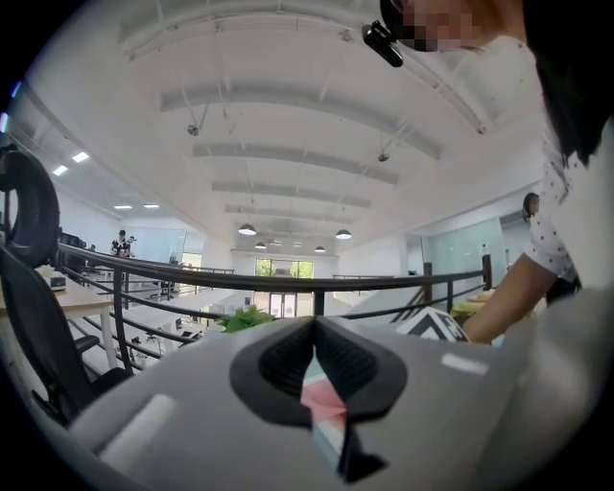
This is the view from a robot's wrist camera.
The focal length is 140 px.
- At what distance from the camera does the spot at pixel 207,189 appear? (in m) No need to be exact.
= 4.0
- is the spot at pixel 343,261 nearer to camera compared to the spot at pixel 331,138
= no
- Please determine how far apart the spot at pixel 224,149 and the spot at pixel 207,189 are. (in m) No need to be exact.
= 1.8
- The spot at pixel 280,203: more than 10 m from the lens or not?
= no
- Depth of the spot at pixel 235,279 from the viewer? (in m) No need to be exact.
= 0.7
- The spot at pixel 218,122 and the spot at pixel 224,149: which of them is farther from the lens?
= spot at pixel 224,149
